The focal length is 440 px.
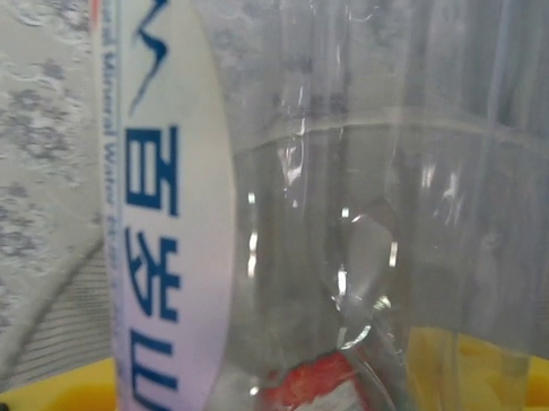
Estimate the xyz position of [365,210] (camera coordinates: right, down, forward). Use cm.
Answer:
(4.8, 0.3, 22.9)

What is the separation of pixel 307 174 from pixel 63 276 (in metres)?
0.226

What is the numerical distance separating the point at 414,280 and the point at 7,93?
0.808ft

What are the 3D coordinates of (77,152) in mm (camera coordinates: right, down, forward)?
(-125, -34, 285)

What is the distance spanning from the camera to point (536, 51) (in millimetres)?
268

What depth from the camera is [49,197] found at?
0.984 ft

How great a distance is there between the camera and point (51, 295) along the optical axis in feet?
1.171

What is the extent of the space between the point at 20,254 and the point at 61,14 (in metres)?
0.177

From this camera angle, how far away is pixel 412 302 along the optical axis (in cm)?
23.5

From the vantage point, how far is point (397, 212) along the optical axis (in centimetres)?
23.1

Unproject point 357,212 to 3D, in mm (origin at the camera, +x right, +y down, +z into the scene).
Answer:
(43, 4, 229)

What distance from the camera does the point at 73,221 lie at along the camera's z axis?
1.044 ft

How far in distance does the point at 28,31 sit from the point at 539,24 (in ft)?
0.974

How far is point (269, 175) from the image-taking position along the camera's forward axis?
8.81 inches

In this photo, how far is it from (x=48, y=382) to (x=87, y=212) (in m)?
0.262

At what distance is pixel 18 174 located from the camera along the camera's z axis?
284 mm

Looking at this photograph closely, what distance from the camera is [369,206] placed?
22.9 cm

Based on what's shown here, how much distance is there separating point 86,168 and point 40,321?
6.12 inches
